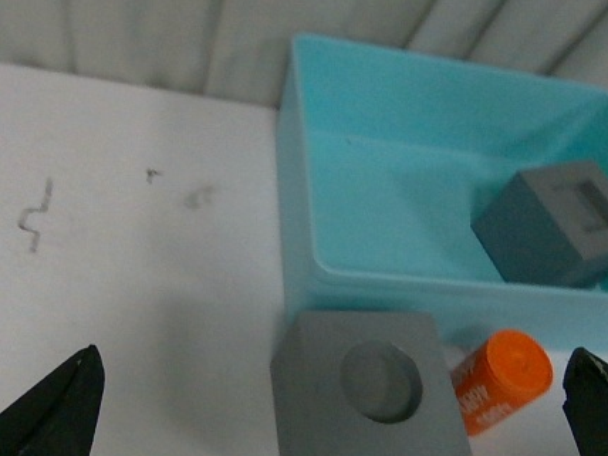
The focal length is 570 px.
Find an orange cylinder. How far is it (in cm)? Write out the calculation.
Location: (499, 381)
Endpoints: (478, 348), (517, 409)
Span in pixels = sqrt((517 - 478)^2 + (409 - 348)^2) = 72 px
True span ≈ 4.3 cm
Distance = focal length * true span / span in pixels = 570 * 4.3 / 72 = 34.0 cm
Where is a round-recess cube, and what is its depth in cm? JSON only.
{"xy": [368, 419], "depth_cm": 30.7}
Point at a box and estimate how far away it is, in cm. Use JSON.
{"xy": [307, 206], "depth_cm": 36.4}
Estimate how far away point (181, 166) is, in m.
0.494
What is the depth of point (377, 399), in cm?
33.0
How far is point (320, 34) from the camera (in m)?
0.484
